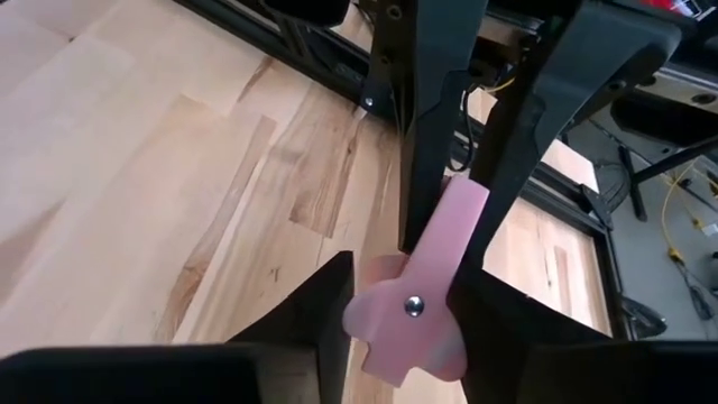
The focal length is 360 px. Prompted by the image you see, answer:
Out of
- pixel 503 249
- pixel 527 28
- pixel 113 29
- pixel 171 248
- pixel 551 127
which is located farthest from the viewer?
pixel 503 249

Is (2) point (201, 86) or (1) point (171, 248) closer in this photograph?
(1) point (171, 248)

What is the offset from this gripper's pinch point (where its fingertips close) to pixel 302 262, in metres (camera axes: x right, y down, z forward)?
(-0.062, 0.031, 0.197)

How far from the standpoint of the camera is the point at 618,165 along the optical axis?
235.2 centimetres

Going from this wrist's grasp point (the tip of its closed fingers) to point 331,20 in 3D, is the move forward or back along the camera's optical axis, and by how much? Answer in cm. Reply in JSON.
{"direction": "forward", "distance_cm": 3.8}

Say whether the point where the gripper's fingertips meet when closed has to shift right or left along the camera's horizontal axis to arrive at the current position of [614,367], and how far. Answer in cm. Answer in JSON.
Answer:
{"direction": "right", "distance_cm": 1.7}

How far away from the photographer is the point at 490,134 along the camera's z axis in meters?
0.106

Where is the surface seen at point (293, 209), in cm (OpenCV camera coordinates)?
(-6.2, 0.5, 32.5)

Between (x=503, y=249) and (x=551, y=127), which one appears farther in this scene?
(x=503, y=249)

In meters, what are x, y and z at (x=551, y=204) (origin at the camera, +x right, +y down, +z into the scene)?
(0.267, 0.002, 0.513)

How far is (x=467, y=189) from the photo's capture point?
92 mm

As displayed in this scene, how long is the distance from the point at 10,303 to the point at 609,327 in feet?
1.949

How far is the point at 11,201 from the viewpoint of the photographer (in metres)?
0.229

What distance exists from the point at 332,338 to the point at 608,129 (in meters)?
3.123

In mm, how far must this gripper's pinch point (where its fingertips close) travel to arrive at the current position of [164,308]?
204

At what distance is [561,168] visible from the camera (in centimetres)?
58.0

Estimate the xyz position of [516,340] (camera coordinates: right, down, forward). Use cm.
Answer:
(2.6, 2.3, 6.0)

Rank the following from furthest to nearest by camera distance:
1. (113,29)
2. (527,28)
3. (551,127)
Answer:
(113,29)
(527,28)
(551,127)

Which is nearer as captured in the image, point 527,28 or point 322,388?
point 322,388

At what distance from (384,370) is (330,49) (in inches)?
15.59

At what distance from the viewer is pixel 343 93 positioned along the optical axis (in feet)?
1.369

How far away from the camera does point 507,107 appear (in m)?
0.104

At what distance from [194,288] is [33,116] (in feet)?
0.554

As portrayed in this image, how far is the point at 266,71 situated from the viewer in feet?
1.257

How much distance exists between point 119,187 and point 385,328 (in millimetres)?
261

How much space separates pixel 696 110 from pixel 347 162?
281mm

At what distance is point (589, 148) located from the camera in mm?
2315
